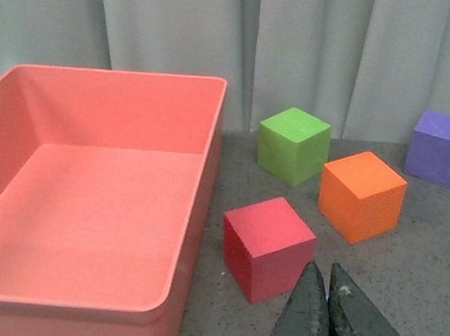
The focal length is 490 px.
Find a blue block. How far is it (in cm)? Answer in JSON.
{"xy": [440, 135], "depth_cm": 55.7}
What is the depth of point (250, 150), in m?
0.635
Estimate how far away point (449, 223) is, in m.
0.530
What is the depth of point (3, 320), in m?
0.300
